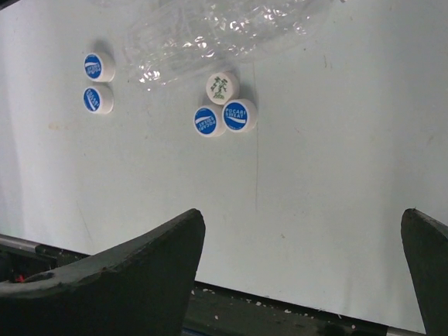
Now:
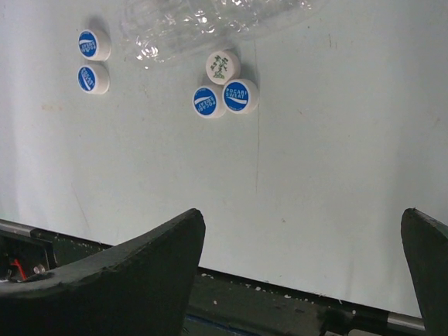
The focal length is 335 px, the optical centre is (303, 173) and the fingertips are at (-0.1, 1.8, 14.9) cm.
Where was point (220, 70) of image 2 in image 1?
[219, 90]
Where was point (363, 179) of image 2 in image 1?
[360, 194]
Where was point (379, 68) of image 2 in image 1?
[372, 88]
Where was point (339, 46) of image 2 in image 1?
[334, 67]
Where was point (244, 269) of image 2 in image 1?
[244, 284]
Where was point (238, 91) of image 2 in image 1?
[237, 111]
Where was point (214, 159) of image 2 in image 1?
[215, 176]
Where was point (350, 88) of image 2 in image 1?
[346, 107]
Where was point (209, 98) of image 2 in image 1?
[209, 118]
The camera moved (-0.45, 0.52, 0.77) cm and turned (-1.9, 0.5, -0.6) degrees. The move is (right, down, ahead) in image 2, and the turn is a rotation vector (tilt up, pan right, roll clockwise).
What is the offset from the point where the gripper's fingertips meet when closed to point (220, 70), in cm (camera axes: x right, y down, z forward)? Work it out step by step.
In image 1: (219, 90)
Lens distortion: small
With the camera's turn undone = (219, 90) rotated by (1.9, -0.5, 0.6) degrees = (216, 77)
Disparity in y = 77 - 70 = 7 px, too small to triangulate
Estimated depth ≈ 29.2 cm
Right of the camera = (x - centre x) × depth / focal length = (220 - 303) × 29.2 / 335 = -7.2 cm
Down from the camera = (y - centre y) × depth / focal length = (70 - 173) × 29.2 / 335 = -9.0 cm
Offset = (right, down, depth) - fingertips = (-7.2, -9.0, 29.2) - (-0.1, 1.8, 14.9) = (-7.1, -10.8, 14.3) cm
Would the fingertips close on that exact spot? no
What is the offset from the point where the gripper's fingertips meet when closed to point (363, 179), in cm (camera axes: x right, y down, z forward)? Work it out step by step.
In image 1: (360, 194)
Lens distortion: small
With the camera's turn undone = (360, 194) rotated by (1.9, -0.5, 0.6) degrees = (357, 183)
Disparity in x = 357 - 363 = -6 px, too small to triangulate
Estimated depth ≈ 28.2 cm
Right of the camera = (x - centre x) × depth / focal length = (363 - 303) × 28.2 / 335 = 5.1 cm
Down from the camera = (y - centre y) × depth / focal length = (179 - 173) × 28.2 / 335 = 0.5 cm
Offset = (right, down, depth) - fingertips = (5.1, 0.5, 28.2) - (-0.1, 1.8, 14.9) = (5.2, -1.3, 13.3) cm
Would the fingertips close on that exact spot? no
